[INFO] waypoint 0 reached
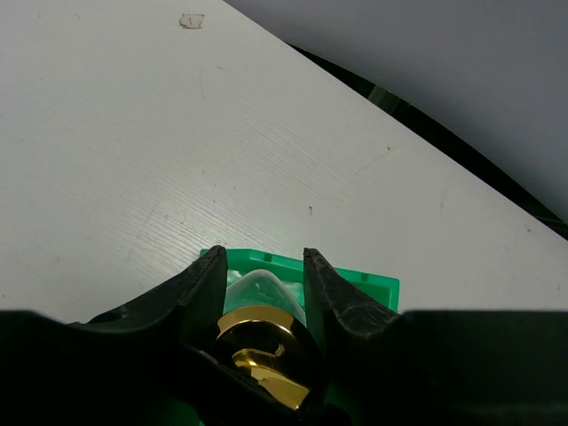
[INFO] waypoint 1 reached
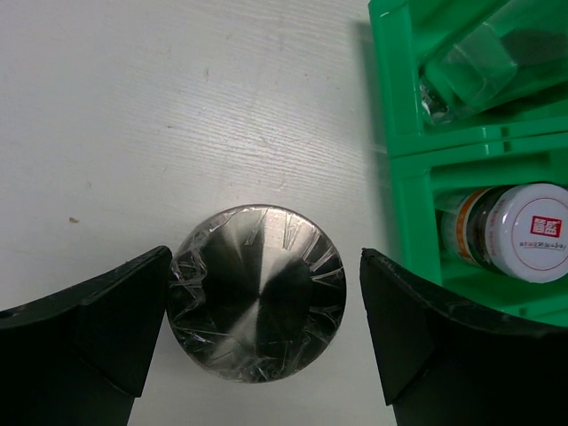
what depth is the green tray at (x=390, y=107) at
Roughly 262 mm.
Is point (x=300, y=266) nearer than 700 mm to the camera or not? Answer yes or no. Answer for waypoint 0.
yes
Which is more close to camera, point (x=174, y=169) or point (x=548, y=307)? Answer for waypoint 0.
Point (x=174, y=169) is closest.
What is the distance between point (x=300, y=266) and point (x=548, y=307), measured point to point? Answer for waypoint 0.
Around 365 mm, point to point.
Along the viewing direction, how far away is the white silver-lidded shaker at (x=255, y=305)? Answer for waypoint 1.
127 mm, roughly.
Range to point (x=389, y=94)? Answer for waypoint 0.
479 mm or so.
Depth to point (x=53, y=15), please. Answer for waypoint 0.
Somewhere near 380 mm.
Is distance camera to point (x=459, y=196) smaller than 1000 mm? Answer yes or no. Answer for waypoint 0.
yes
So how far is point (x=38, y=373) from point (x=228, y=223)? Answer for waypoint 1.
About 72 mm apart.
